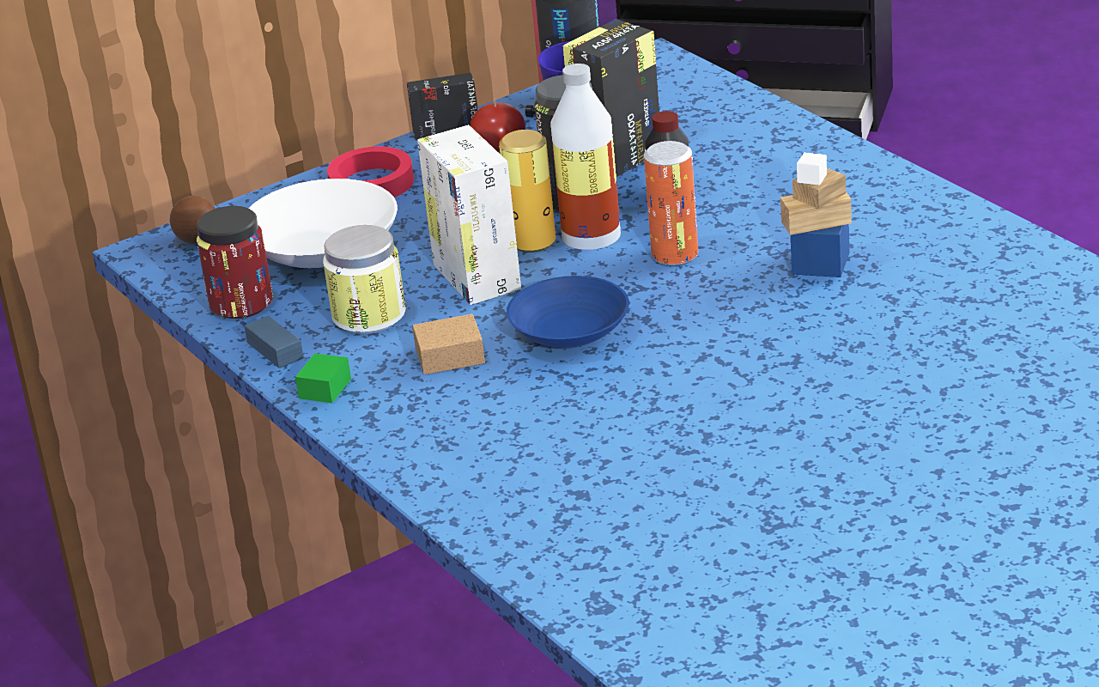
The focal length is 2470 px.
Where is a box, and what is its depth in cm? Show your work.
Location: (470, 214)
Endpoints: (459, 127), (481, 301)
Size in the image = sqrt((481 - 459)^2 + (301 - 127)^2) = 175 px
Physical size ≈ 19.4 cm
Depth = focal length * physical size / size in the image = 2470 * 19.4 / 175 = 273.8 cm
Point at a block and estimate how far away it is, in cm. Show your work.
Location: (323, 378)
Endpoints: (297, 374), (348, 381)
Size in the image = sqrt((348 - 297)^2 + (381 - 374)^2) = 51 px
Physical size ≈ 5.5 cm
Depth = focal length * physical size / size in the image = 2470 * 5.5 / 51 = 266.4 cm
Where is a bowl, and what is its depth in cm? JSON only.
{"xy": [318, 216], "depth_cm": 291.3}
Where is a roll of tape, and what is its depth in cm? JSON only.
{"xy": [376, 161], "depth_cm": 302.4}
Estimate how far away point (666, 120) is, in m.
2.841
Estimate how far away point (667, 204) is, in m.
2.716
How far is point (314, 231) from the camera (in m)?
2.897
